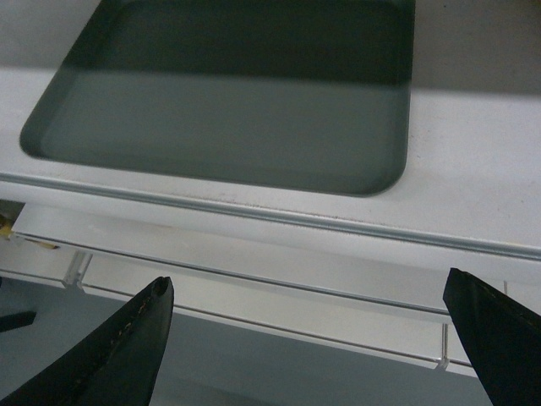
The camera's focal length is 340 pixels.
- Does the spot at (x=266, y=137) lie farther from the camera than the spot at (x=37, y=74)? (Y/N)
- N
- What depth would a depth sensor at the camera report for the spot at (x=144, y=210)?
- 28 cm
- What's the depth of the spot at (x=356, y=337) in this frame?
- 70 cm
